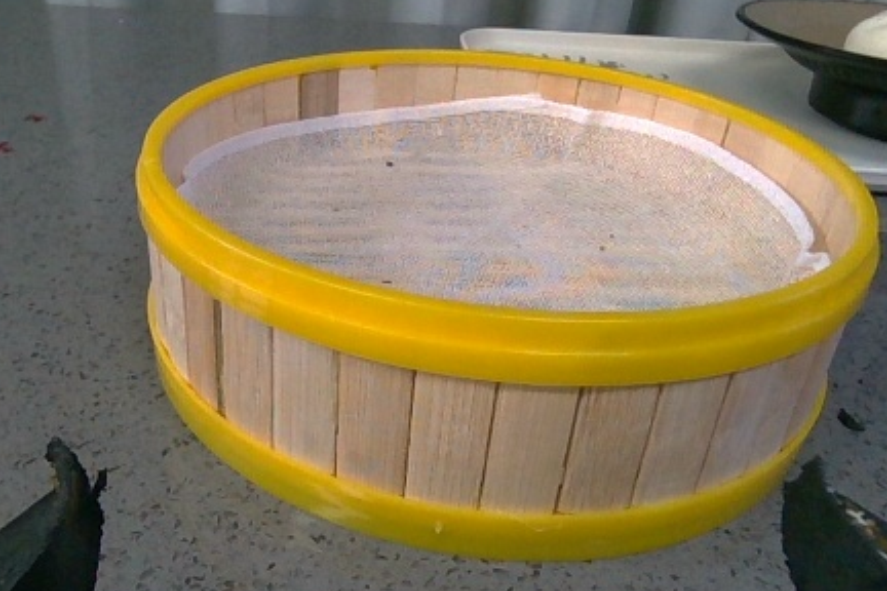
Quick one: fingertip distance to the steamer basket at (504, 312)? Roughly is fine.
7cm
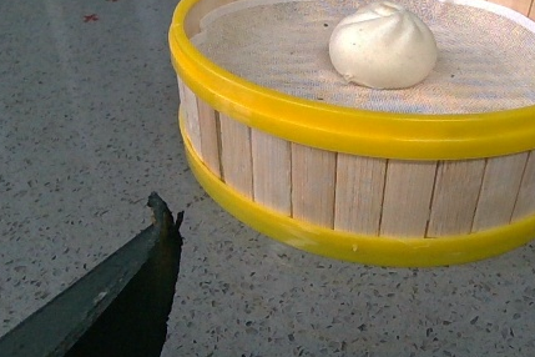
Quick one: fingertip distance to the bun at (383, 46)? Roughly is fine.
17cm
